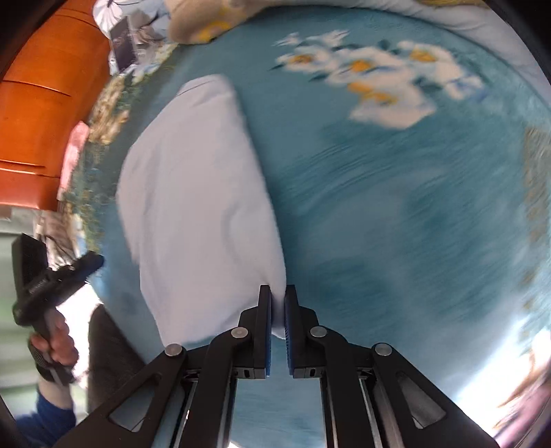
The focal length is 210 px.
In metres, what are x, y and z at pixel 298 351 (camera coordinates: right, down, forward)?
(0.009, 0.041, 0.069)

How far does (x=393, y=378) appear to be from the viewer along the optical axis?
4.7 centimetres

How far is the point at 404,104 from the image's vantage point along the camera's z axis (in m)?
0.119

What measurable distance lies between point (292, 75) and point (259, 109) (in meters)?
0.049

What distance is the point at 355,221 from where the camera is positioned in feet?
0.446

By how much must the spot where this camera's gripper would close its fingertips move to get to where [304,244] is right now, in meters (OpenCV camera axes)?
(0.020, -0.032, 0.021)

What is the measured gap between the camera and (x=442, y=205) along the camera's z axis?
110 millimetres

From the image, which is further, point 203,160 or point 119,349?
point 119,349

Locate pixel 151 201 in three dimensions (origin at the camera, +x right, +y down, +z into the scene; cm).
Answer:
(-14.2, -4.3, 21.2)

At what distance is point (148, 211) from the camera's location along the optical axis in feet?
0.701

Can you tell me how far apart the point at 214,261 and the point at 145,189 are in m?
0.139

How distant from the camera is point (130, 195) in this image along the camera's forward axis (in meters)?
0.232

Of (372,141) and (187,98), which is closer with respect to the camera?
(372,141)

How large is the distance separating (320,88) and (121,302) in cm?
37.3

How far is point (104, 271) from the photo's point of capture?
0.277m

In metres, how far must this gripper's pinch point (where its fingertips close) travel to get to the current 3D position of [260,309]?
0.034

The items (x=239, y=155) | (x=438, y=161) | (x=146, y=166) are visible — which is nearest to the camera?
(x=438, y=161)

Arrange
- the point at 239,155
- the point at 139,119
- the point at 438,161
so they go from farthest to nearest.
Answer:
the point at 139,119
the point at 239,155
the point at 438,161

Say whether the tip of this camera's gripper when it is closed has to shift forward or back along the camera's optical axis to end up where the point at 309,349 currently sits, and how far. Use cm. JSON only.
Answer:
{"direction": "back", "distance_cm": 5.9}

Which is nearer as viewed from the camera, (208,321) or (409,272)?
(409,272)

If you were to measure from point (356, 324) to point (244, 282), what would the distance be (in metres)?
0.087

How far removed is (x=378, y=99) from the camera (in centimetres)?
12.8

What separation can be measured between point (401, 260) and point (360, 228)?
0.117 ft

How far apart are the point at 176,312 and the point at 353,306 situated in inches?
6.66

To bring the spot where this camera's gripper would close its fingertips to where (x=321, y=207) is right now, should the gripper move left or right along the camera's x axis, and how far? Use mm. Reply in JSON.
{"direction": "right", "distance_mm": 32}

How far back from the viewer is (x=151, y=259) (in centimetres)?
21.0

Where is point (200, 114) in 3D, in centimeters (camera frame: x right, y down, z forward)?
(-7.9, -13.2, 18.8)
